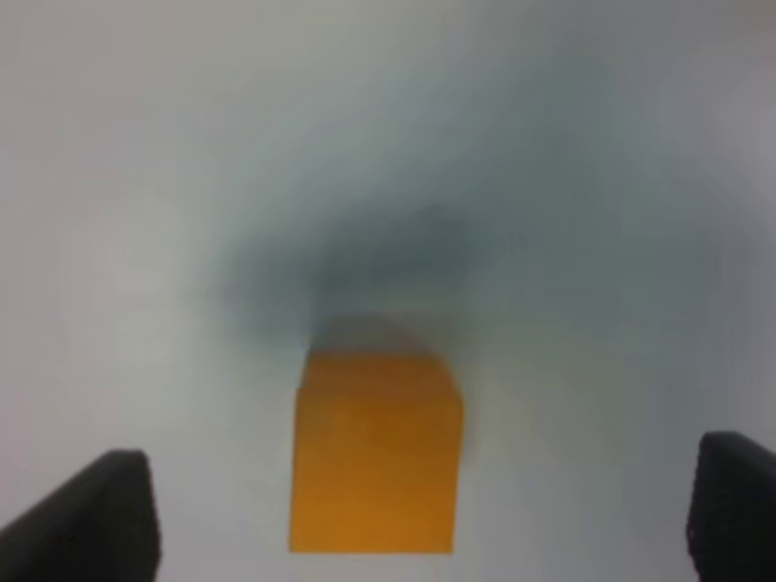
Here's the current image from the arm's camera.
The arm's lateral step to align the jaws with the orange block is 0.4 cm left.
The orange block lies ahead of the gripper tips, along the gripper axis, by 4.3 cm.
